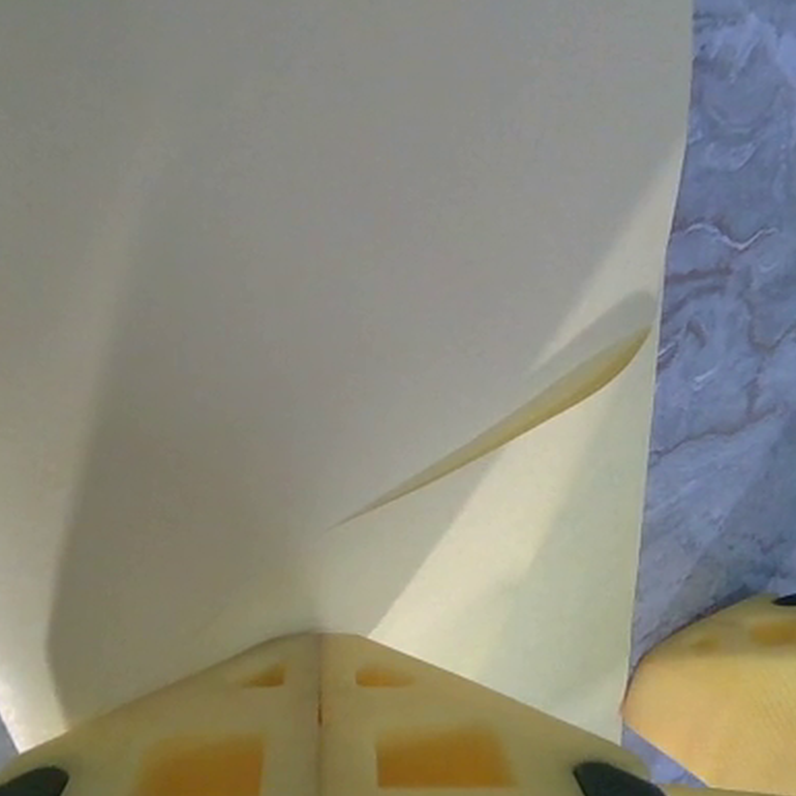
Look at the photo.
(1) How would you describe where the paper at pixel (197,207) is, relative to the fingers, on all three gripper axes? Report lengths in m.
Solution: Move the gripper 0.010 meters to the left, 0.055 meters up and 0.003 meters back.
